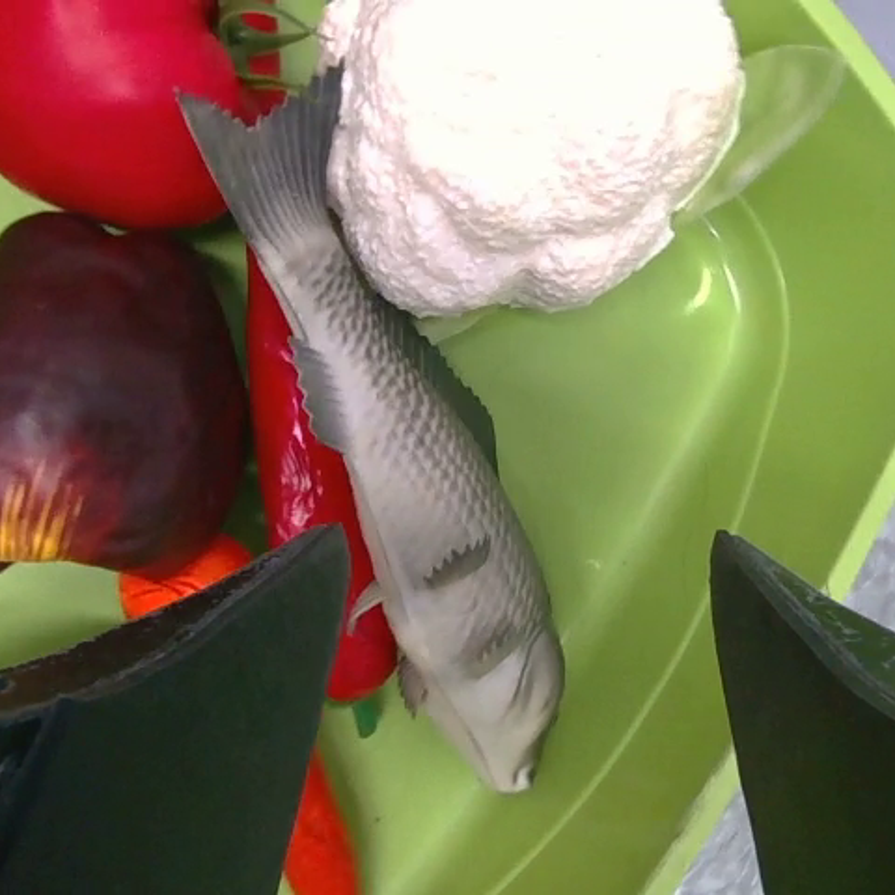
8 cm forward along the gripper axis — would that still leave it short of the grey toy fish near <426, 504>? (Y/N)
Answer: N
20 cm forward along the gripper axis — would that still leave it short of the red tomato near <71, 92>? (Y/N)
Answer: N
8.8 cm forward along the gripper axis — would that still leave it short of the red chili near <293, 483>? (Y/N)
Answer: N
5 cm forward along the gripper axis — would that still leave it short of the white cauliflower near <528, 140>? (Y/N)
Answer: Y
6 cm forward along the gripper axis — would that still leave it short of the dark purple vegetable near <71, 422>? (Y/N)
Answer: N
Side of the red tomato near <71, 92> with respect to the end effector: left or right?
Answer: left
